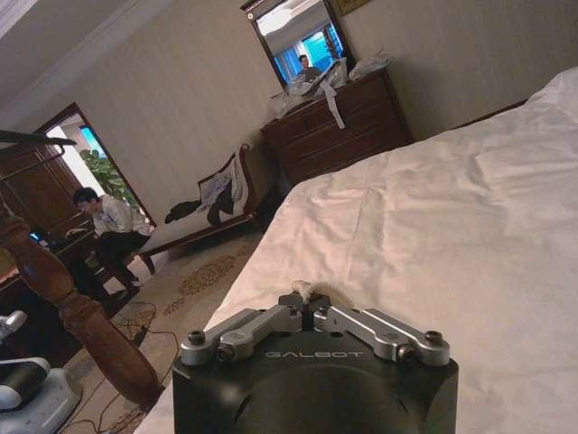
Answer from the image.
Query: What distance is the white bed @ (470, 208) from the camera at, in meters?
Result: 0.859 m or so.
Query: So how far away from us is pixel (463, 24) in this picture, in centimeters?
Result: Around 290.3 cm.
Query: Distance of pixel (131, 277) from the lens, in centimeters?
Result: I'd say 384.9 cm.
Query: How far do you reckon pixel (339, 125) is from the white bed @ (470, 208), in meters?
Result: Around 2.250 m.
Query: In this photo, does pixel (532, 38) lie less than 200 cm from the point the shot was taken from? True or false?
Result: False
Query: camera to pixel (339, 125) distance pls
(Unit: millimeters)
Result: Its depth is about 2975 mm.
